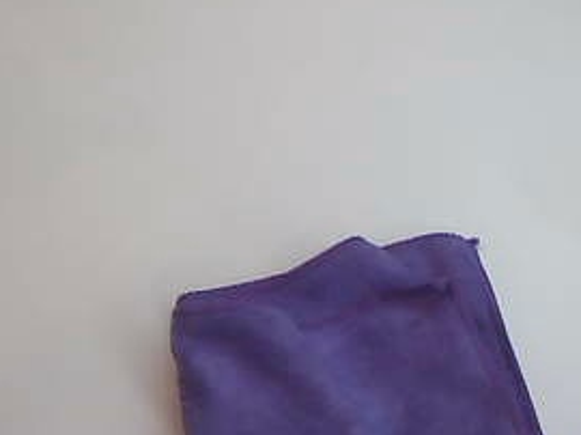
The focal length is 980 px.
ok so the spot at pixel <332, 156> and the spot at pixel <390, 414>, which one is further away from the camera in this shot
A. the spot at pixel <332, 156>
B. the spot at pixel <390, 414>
A.
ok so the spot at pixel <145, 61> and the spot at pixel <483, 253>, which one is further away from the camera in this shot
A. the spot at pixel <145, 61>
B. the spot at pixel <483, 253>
A.
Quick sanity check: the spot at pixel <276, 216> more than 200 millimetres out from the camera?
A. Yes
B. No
A.
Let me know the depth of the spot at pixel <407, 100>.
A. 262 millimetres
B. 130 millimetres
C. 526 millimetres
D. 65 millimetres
C.
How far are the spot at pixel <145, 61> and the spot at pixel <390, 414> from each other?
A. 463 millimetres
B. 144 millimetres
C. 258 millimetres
C.
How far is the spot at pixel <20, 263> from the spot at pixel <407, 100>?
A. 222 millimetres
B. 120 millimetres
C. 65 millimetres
A.
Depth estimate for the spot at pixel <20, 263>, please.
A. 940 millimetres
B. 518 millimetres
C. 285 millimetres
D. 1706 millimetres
B.
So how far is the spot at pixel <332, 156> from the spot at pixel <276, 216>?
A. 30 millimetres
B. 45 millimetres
B.
